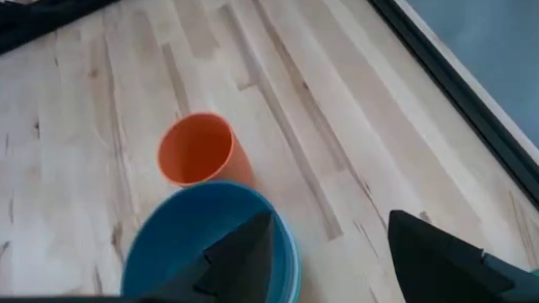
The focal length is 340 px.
1. State which side of the image the dark teal-blue bowl at (179, 231) should be moved toward to align with the gripper.
right
2. Would the fingertips end up beyond the dark teal-blue bowl at (179, 231) if the gripper moved forward exactly 8cm? Reply YES or NO.
NO
